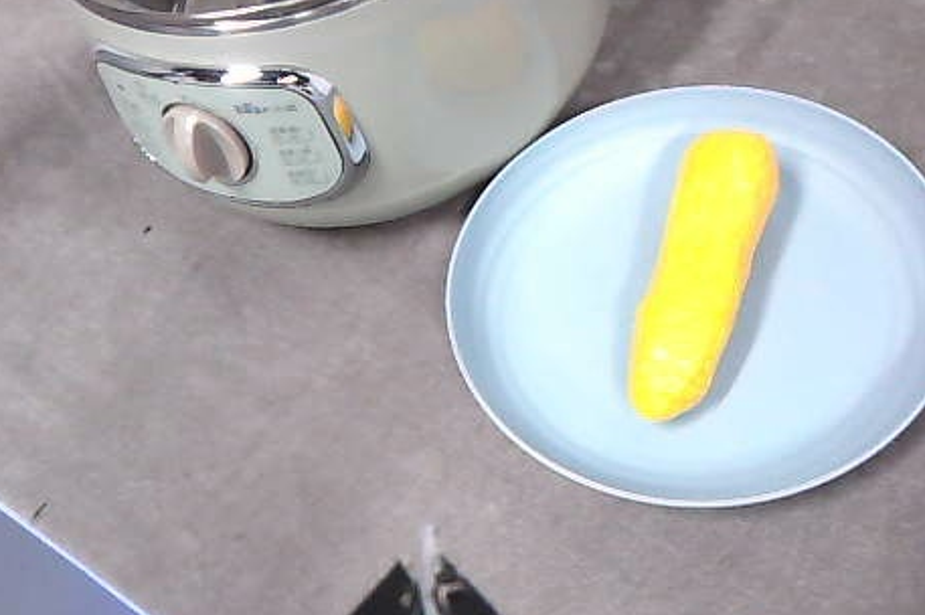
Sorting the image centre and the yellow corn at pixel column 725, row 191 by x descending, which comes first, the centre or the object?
the object
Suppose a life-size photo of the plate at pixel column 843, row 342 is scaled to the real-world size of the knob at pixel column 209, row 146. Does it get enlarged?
no
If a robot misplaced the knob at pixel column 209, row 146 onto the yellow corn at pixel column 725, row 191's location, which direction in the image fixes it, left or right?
left
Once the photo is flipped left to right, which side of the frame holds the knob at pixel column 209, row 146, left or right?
right
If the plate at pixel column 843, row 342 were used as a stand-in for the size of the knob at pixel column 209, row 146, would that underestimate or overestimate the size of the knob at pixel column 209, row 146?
overestimate
